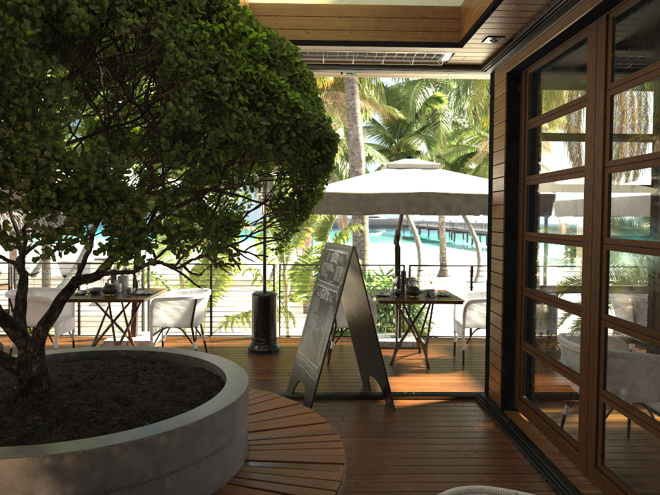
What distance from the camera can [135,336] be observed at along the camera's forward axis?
7.24 m

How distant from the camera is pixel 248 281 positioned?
106 ft

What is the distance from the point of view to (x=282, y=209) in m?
2.14

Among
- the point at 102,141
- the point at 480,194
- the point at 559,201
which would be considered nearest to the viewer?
the point at 102,141

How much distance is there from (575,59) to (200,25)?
2923 mm

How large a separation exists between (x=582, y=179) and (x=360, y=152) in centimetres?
1014

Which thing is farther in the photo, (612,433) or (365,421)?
(365,421)

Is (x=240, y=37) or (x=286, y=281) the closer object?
(x=240, y=37)

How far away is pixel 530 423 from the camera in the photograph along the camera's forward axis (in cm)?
455

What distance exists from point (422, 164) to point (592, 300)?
308cm

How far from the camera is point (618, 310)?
3234 millimetres

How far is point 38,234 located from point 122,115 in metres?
2.34

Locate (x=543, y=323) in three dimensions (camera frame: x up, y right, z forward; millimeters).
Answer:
(-653, 1605, 4305)

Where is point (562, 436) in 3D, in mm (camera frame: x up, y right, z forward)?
(-1377, 1604, 3946)

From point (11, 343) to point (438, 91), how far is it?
31.4m

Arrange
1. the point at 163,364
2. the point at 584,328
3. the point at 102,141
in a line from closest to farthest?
the point at 102,141
the point at 163,364
the point at 584,328

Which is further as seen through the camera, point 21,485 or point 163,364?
point 163,364

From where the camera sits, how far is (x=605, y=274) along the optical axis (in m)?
3.36

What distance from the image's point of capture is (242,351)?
6886mm

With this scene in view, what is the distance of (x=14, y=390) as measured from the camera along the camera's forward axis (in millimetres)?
2549

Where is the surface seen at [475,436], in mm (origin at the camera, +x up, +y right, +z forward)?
(-1496, 1091, 4272)

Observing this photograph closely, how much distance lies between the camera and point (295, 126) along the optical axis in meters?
2.14

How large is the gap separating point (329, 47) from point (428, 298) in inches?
118
